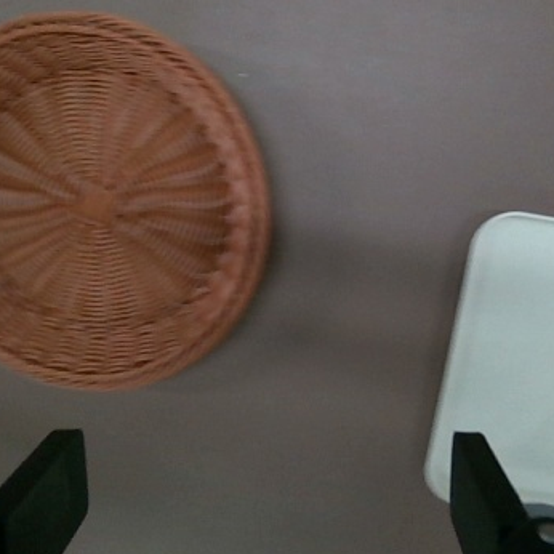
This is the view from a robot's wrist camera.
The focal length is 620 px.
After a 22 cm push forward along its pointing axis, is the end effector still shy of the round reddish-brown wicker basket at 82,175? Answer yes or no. Yes
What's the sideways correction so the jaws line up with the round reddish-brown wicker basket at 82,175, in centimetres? left by 18.2
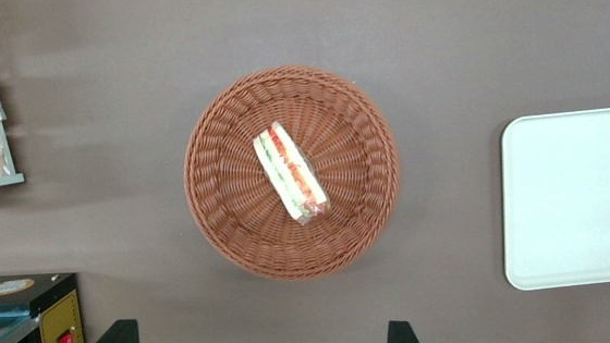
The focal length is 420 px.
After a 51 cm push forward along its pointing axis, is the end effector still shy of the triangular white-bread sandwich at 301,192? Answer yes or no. No
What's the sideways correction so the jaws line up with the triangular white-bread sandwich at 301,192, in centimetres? right by 1.8
